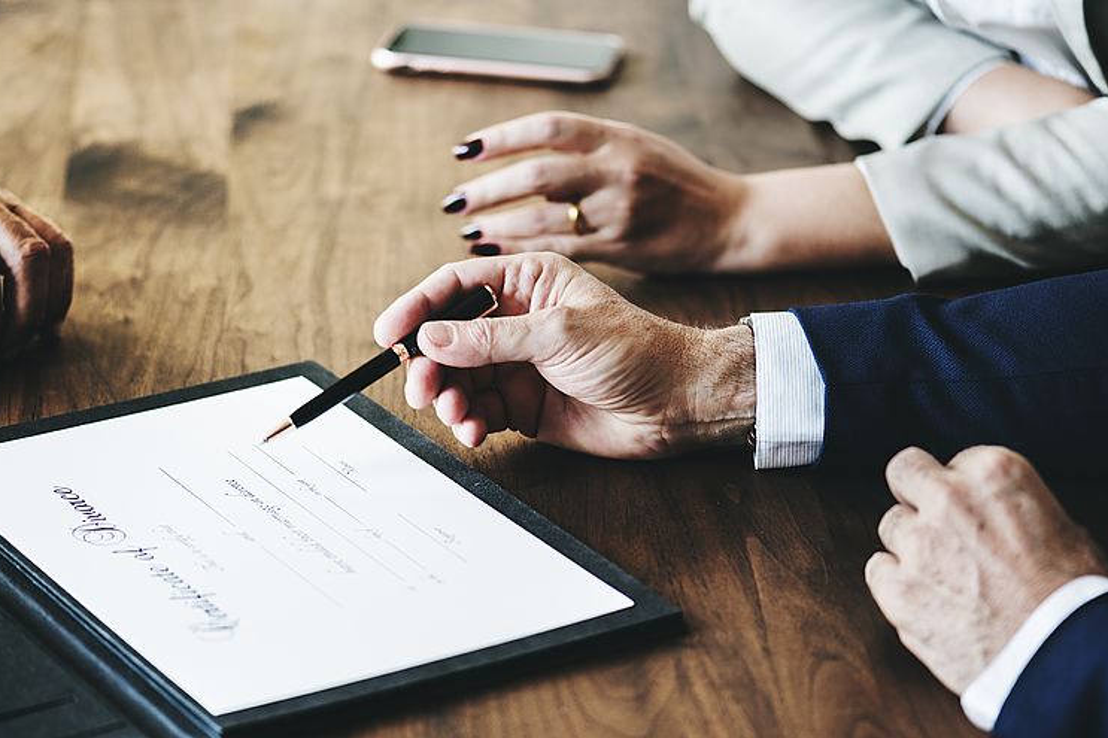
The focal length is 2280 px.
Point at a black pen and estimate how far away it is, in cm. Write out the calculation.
Position in the image: (383, 361)
Edges: (264, 442), (491, 289)
Span in pixels = √((491 − 264)² + (442 − 289)²) = 274 px
Physical span ≈ 12.8 cm
Distance = focal length × physical span / span in pixels = 2280 × 12.8 / 274 = 106.5 cm
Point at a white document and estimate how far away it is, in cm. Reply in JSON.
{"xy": [266, 544], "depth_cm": 96.6}
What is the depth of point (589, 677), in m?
0.918
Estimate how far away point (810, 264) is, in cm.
127.3
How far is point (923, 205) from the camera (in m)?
1.255
